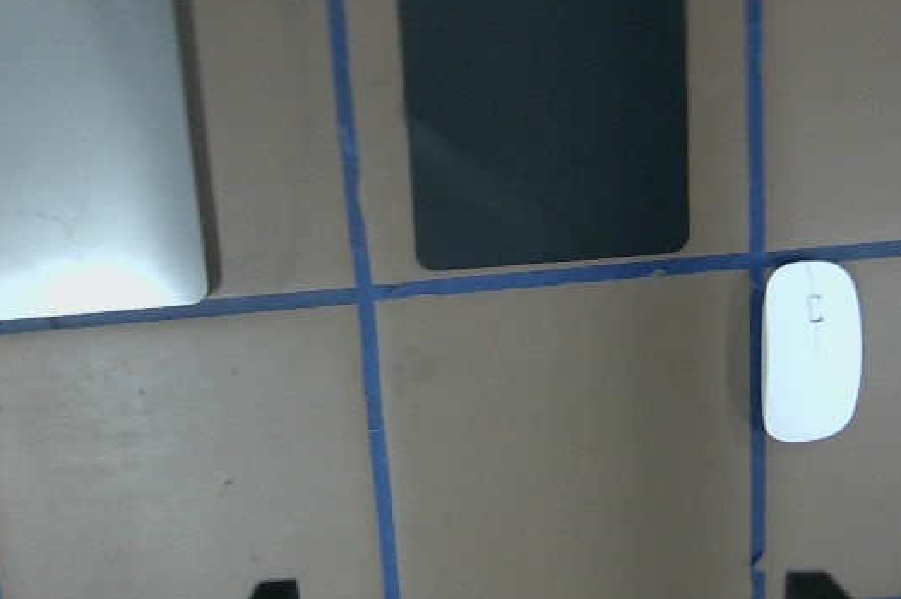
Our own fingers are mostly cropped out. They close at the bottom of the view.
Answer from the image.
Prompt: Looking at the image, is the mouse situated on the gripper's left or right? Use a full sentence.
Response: In the photo, the mouse is found to the right of the gripper.

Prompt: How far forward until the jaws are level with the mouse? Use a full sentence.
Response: Projected onto the approach axis, the distance from the fingertips to the mouse comes to 33.0 cm.

